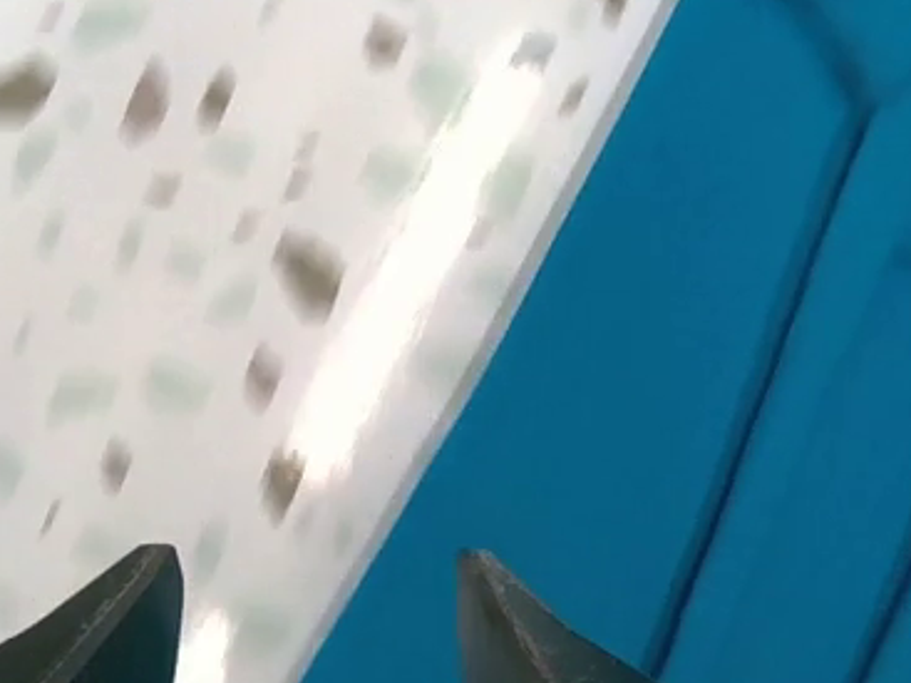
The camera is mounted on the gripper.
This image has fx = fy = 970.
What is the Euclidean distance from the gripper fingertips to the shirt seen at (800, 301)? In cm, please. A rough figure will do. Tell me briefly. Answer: Estimated at 19 centimetres.
